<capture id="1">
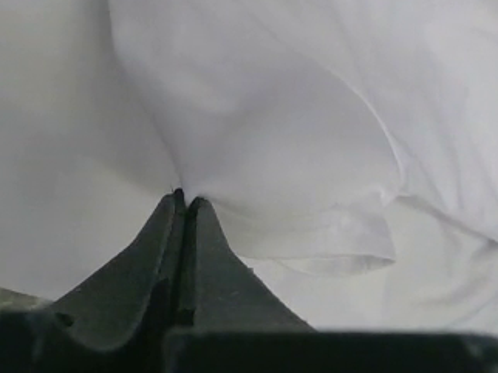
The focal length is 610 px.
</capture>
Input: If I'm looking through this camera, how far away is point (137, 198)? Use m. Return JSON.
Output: {"answer_m": 0.289}
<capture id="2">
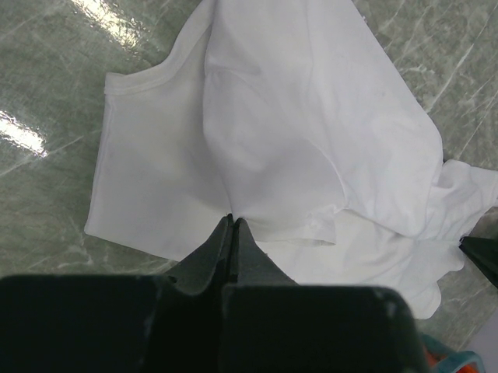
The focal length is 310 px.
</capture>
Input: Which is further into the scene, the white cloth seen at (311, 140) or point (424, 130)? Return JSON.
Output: {"answer": "point (424, 130)"}
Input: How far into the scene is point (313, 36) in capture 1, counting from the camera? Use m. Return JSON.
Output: {"answer_m": 0.272}
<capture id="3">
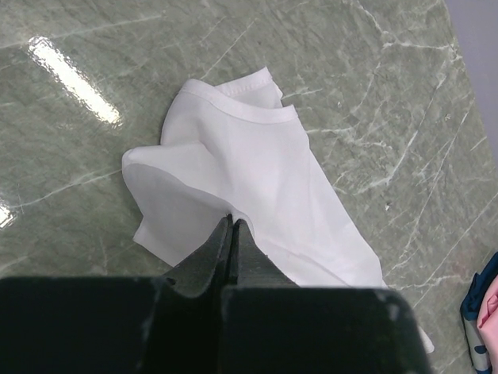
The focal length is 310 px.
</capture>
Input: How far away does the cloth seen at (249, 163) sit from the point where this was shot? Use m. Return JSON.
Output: {"answer_m": 0.300}
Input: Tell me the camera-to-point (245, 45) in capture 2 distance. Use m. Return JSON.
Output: {"answer_m": 0.220}
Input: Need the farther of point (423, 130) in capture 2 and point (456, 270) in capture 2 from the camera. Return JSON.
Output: {"answer": "point (456, 270) in capture 2"}
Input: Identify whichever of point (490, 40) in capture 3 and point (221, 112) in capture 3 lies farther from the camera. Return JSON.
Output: {"answer": "point (490, 40) in capture 3"}
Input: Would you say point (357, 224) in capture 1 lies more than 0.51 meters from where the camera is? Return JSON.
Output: {"answer": false}
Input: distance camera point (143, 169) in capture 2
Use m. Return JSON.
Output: {"answer_m": 0.236}
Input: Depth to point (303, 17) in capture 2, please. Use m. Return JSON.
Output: {"answer_m": 0.234}
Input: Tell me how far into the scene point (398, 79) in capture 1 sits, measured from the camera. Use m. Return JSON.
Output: {"answer_m": 0.309}
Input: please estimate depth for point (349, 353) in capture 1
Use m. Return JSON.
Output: {"answer_m": 0.034}
